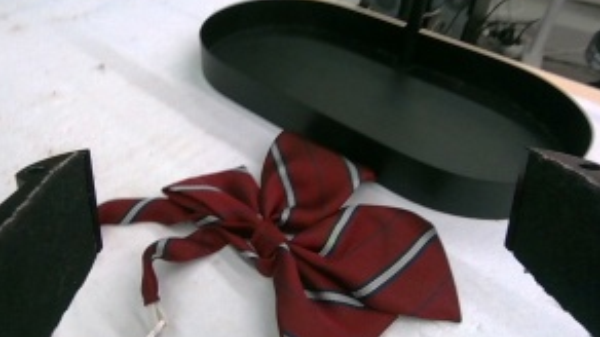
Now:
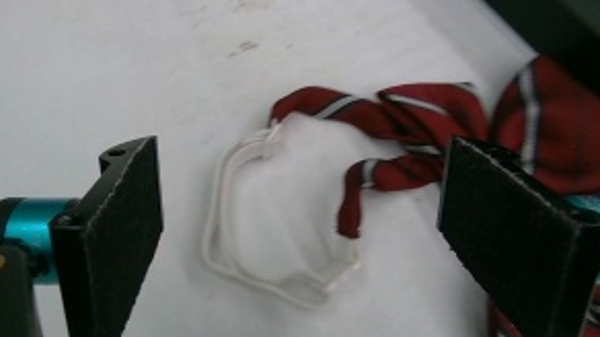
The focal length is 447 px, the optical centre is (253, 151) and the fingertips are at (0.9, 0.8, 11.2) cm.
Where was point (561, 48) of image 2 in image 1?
[305, 127]
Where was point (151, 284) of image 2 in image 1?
out of view
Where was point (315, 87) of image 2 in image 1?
[114, 200]
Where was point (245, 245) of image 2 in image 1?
out of view
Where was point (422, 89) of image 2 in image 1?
[201, 178]
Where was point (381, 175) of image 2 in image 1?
[173, 248]
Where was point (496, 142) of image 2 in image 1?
[263, 200]
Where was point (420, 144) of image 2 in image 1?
[203, 217]
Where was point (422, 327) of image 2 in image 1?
out of view
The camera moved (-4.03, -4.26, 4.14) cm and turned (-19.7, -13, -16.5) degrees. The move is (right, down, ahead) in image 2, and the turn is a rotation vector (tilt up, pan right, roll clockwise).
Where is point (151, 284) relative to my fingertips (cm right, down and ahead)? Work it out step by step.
Same point in image 1: out of view, so can't triangulate
Estimated depth ≈ 16.6 cm
Right of the camera = (x − centre x) × depth / focal length = (151 − 253) × 16.6 / 447 = -3.8 cm
Down from the camera = (y − centre y) × depth / focal length = (284 − 151) × 16.6 / 447 = 4.9 cm
From the fingertips = (right, down, depth) − fingertips = (-3.8, 4.9, 16.6) − (0.9, 0.8, 11.2) = (-4.7, 4.1, 5.4) cm
Between the fingers? no
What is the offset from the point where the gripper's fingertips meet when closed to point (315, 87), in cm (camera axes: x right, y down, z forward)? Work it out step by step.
Same point in image 1: (114, 200)
Lens distortion: small
Corrected for the turn = (114, 200) rotated by (19.7, 13, 16.5) degrees = (231, 20)
Parallax in x = 231 − 315 = -84 px
Pixels from centre = 231 − 253 = -22 px
Depth = (focal length × move right − pixels from centre × move ahead) / parallax = (447 × (-4.03) − (-22) × 4.14) / (-84) = (-1801.41 − (-91.08)) / (-84) = -1710.33 / (-84) = 20.4 cm
Right of the camera = (x − centre x) × depth / focal length = (315 − 253) × 20.4 / 447 = 2.8 cm
Down from the camera = (y − centre y) × depth / focal length = (87 − 151) × 20.4 / 447 = -2.9 cm
From the fingertips = (right, down, depth) − fingertips = (2.8, -2.9, 20.4) − (0.9, 0.8, 11.2) = (1.9, -3.7, 9.2) cm
Between the fingers? no
